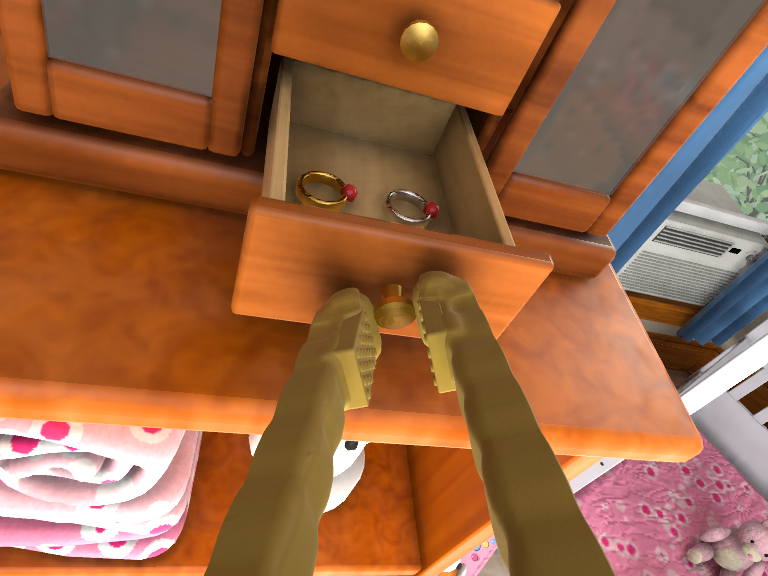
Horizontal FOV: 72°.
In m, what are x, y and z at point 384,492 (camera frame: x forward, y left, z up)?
(0.487, 0.000, -0.189)

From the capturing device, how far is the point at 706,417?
206.5 centimetres

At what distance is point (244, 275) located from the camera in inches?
6.49

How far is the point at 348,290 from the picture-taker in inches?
6.56

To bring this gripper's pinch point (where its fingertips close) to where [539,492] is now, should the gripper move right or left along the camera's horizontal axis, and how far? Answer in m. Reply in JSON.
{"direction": "right", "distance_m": 0.019}

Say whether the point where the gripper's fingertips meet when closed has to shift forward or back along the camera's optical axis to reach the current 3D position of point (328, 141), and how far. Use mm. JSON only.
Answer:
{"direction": "forward", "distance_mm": 78}

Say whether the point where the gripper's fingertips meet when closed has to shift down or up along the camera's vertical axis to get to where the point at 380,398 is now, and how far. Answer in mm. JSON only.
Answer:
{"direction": "down", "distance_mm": 34}

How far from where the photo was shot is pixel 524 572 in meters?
0.067

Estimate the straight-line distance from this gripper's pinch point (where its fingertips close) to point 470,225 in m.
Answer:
0.065

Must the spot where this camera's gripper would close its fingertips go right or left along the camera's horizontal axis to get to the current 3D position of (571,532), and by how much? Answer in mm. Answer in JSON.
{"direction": "right", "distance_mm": 21}

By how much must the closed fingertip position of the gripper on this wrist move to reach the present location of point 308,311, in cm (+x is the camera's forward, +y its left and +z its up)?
(0.7, 3.0, 0.2)

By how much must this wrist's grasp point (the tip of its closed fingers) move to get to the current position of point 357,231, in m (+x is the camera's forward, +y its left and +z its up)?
(-0.018, 0.012, 0.027)

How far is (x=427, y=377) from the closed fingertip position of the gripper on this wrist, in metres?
0.060

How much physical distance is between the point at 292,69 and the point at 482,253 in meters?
0.122

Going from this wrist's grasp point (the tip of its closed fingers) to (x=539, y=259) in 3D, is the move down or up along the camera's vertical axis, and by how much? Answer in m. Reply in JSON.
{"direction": "up", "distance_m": 0.020}

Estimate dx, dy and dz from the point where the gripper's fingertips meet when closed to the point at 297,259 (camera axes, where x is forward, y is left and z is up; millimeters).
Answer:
(-12, 31, 19)

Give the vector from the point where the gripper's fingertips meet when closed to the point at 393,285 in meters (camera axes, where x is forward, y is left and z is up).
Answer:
(0.000, 0.001, 0.011)

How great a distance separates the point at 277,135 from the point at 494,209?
0.085m

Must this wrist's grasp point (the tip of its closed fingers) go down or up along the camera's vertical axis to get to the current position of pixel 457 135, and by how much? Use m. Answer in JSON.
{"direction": "up", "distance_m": 0.081}

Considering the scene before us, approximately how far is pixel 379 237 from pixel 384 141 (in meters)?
0.121
